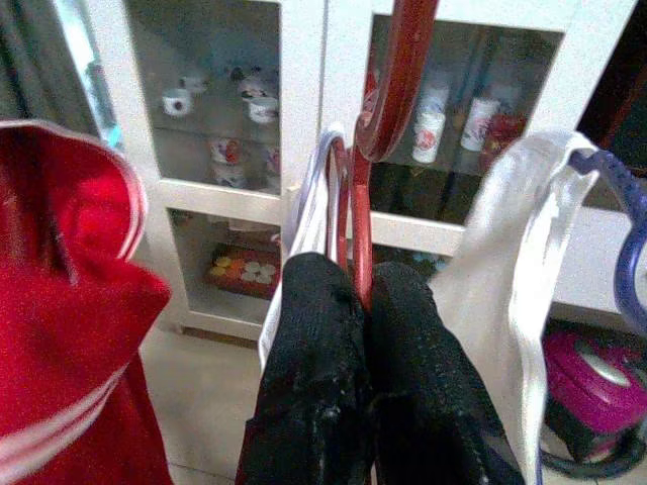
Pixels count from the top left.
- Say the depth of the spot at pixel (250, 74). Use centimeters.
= 76.8
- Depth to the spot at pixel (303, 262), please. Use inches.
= 3.4
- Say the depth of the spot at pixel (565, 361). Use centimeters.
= 87.5
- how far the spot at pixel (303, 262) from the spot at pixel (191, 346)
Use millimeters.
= 1001
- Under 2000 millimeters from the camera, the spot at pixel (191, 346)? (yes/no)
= yes
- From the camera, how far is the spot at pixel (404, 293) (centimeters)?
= 7.8
